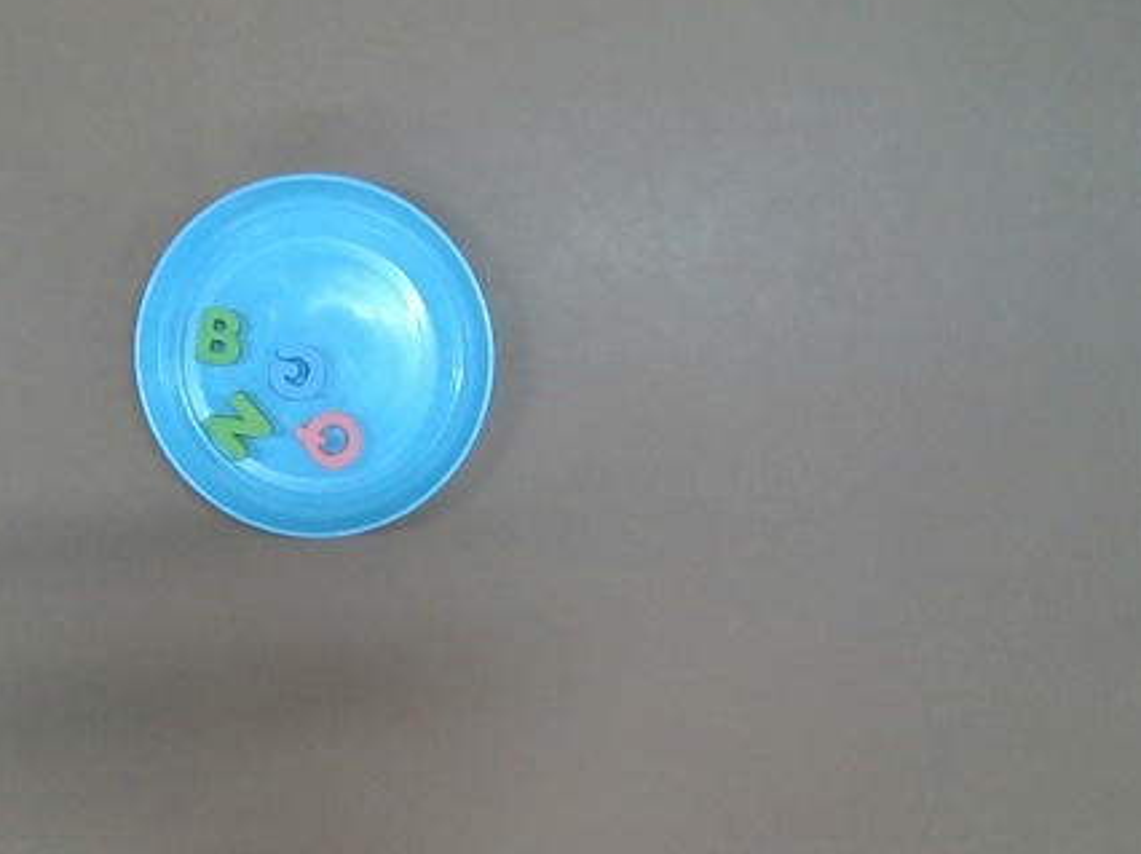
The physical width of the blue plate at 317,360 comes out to 20 cm.
